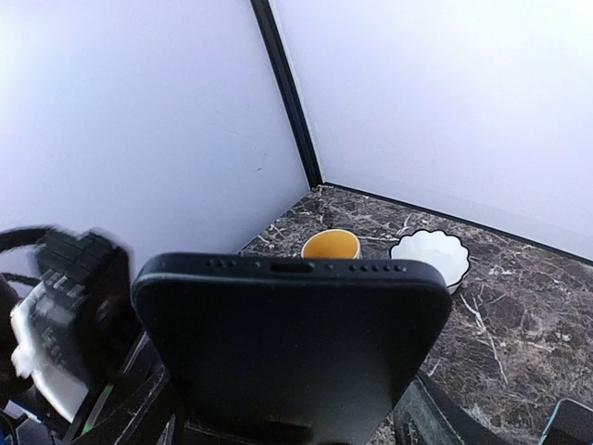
Input: Which is at less depth: the orange cup at (331, 246) or the case at (292, 344)?
Output: The closer one is the case.
Input: Tell me the distance between the orange cup at (331, 246) and the white scalloped bowl at (431, 254). Give it in m.
Output: 0.190 m
Input: Which object lies further away from the lens, the surface at (207, 415) or the white scalloped bowl at (431, 254)?
Output: Looks like the white scalloped bowl at (431, 254).
